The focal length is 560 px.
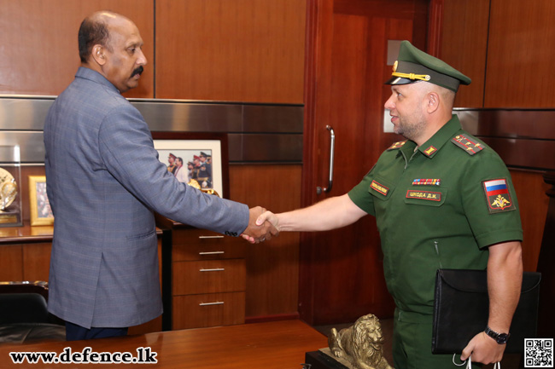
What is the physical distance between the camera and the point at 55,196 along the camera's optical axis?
2275mm

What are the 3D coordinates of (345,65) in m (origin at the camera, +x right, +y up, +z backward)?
(0.52, 0.92, -4.31)

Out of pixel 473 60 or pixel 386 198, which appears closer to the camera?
pixel 386 198

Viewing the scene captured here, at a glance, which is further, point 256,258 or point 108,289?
point 256,258

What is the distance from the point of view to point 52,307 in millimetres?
2309

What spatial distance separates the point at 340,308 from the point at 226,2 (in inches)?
98.9

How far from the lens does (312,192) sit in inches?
170

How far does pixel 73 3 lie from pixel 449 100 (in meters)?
2.62

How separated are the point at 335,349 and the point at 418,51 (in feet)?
3.55

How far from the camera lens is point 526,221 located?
153 inches

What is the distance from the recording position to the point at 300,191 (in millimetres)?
4332

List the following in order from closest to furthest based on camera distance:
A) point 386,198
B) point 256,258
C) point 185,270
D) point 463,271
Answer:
1. point 463,271
2. point 386,198
3. point 185,270
4. point 256,258

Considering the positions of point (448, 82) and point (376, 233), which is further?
point (376, 233)

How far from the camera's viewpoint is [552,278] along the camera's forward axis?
2.70 meters

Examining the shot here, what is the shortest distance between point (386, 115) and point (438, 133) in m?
2.52

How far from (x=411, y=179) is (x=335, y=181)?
2375 millimetres

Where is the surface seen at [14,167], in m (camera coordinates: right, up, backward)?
(-1.66, 0.11, -3.55)

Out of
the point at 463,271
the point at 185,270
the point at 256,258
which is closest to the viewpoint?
the point at 463,271

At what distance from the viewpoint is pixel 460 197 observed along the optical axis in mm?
1853

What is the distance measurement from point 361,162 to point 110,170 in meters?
2.66

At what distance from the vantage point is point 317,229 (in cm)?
255

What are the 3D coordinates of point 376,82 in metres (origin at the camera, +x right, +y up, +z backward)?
(0.78, 0.81, -4.42)

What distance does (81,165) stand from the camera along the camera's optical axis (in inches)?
84.6
